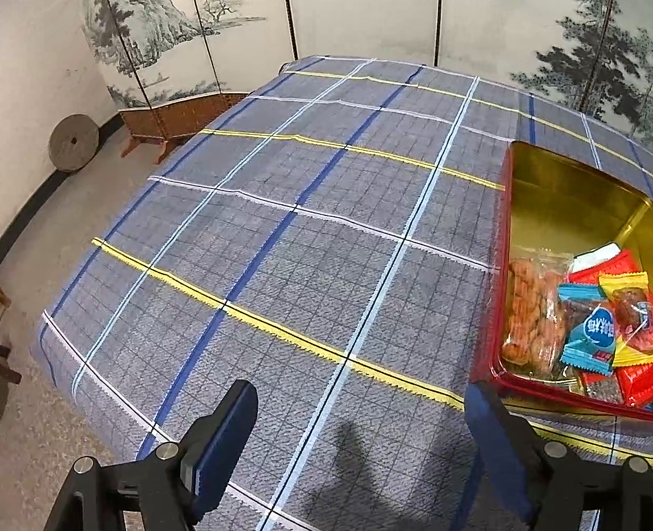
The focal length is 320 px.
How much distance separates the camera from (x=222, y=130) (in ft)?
1.358

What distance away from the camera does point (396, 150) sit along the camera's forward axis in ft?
1.089

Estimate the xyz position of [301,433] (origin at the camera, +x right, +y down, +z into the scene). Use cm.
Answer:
(-1.7, 10.0, 17.5)

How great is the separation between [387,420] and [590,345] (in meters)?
0.127

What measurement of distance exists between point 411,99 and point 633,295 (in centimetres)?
38.9

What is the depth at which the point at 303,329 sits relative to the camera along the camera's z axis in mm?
217

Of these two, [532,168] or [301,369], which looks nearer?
[301,369]

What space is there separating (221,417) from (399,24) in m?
1.126

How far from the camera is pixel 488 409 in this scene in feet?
0.273

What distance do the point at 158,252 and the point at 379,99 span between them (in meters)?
0.351

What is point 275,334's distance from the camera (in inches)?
8.56

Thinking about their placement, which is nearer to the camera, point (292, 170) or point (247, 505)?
point (247, 505)

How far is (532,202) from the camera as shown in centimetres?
26.9

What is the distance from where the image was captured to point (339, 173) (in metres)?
0.316

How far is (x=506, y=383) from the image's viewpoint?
0.137 meters

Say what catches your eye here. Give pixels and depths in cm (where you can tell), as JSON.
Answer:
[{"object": "red packet", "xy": [645, 373]}, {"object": "painted folding screen", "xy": [362, 1]}, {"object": "round stone", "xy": [73, 142]}, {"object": "blue-grey checked cloth", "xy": [310, 236], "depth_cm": 26.8}]

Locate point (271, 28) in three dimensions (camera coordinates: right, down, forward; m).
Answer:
(-0.228, -0.879, 0.947)

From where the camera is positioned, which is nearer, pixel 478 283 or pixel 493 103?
pixel 478 283
